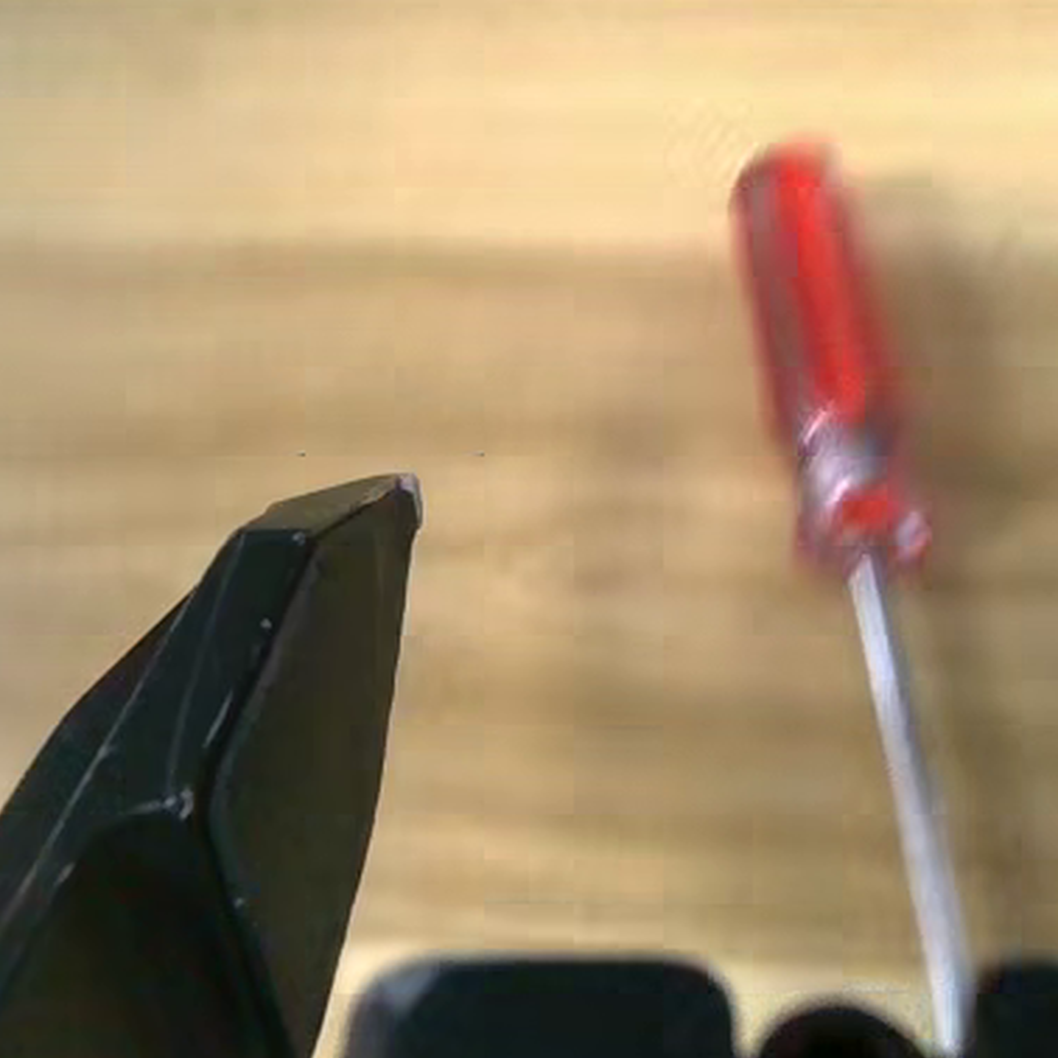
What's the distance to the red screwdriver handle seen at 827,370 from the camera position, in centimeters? 17.3 cm.
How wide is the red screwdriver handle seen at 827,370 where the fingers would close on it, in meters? 0.019 m.
